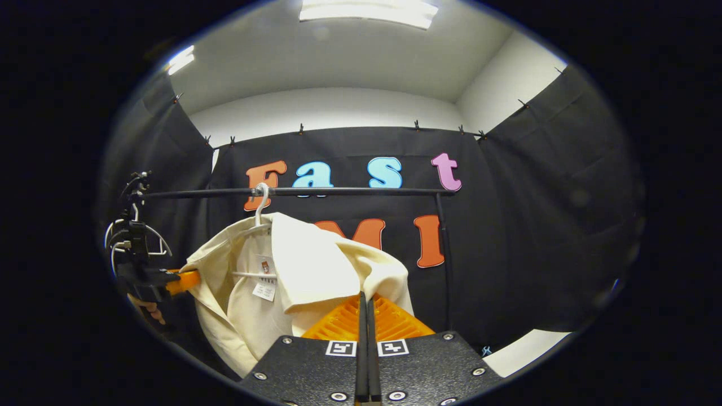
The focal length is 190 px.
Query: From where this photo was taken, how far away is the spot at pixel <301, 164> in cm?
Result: 113.8
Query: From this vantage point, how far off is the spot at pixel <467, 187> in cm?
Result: 114.5
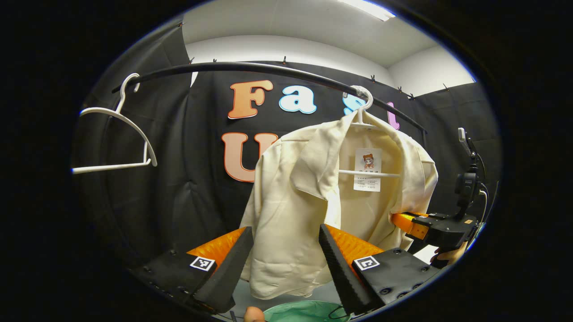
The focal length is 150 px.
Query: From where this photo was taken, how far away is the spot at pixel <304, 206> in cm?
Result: 26.3
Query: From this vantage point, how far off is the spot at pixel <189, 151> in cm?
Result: 77.4
